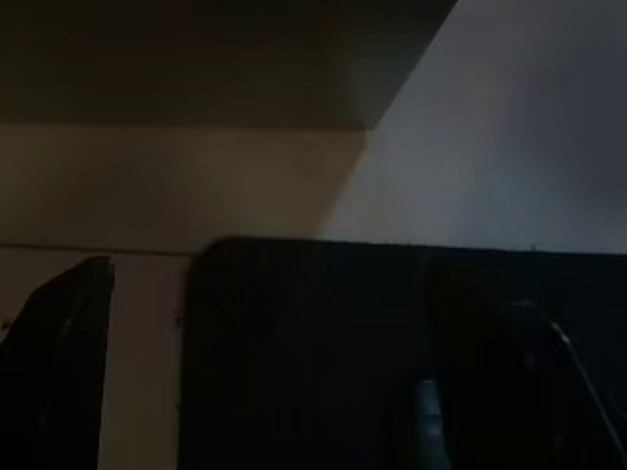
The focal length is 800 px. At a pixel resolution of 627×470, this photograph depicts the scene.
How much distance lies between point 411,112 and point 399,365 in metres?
0.208

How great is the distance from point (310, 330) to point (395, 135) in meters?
0.175

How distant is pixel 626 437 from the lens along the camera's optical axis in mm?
77

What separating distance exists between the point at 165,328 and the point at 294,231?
13.6 centimetres

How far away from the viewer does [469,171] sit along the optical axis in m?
0.665

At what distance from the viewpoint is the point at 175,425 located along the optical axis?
65.9 cm

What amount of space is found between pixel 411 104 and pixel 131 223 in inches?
10.00

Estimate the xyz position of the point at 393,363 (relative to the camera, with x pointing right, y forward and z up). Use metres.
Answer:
(0.064, 0.659, -0.104)

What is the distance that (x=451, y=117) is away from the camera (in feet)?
2.179

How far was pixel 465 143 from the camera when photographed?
66.5cm

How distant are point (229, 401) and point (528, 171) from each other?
0.310 m

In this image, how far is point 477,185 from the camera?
0.665 m

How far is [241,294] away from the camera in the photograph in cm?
65.9

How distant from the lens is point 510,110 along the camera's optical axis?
26.23 inches

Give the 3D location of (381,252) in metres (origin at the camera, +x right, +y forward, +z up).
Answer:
(0.054, 0.661, -0.014)

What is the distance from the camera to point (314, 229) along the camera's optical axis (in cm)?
66.2

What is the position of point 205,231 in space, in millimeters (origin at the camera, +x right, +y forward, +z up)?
(-92, 661, 4)
